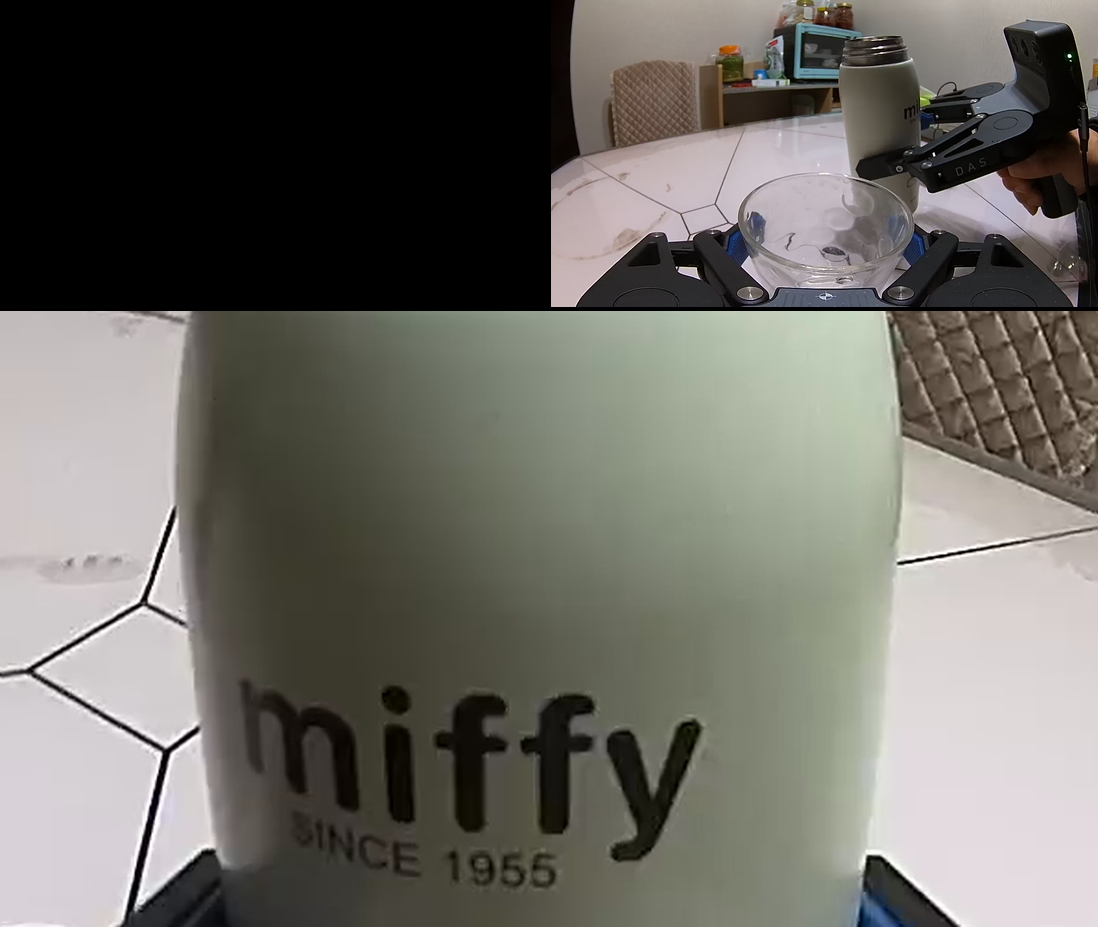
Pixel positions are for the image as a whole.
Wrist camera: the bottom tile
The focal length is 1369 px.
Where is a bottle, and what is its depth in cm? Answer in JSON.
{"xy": [545, 644], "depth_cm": 8.4}
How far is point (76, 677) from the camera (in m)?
0.314
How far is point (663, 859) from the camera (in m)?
0.090
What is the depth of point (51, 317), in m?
0.504
